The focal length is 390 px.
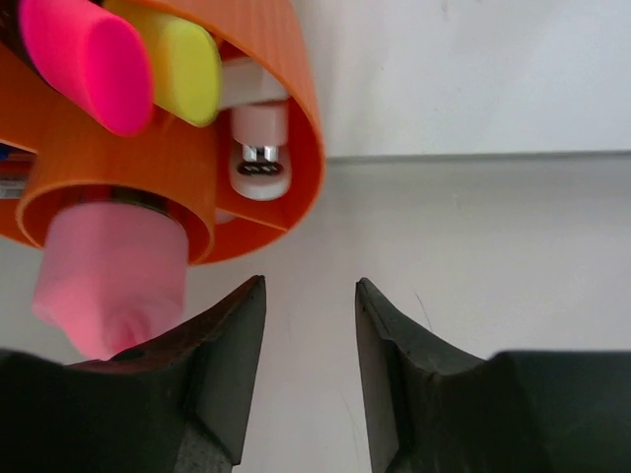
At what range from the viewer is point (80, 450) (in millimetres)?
43

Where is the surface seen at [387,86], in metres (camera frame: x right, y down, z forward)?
(0.039, -0.091, 0.238)

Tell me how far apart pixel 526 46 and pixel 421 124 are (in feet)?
0.249

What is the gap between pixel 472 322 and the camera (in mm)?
289

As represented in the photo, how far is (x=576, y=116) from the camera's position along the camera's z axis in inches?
10.93

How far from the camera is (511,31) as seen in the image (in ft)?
0.700

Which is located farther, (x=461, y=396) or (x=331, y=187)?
(x=331, y=187)

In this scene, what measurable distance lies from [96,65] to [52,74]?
2.0 centimetres

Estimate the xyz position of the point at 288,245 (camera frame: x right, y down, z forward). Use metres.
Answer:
(-0.029, 0.010, 0.312)

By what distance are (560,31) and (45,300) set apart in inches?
10.72

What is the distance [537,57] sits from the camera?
23.0 centimetres

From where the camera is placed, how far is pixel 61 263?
0.106 m

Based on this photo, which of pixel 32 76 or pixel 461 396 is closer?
pixel 461 396

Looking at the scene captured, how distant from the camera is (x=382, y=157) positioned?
0.302 meters

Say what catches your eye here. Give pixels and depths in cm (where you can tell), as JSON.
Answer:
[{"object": "yellow-capped highlighter", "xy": [179, 57], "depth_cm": 9.5}, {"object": "whitish-pink eraser", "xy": [258, 158], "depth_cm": 15.2}, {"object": "cup", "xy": [308, 123]}, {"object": "pink-capped highlighter", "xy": [84, 59], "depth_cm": 7.8}, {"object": "pink tube", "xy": [108, 278], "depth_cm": 10.5}]

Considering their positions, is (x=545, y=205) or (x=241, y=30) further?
(x=545, y=205)

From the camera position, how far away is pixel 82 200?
0.384 ft

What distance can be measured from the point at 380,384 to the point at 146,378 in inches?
1.76
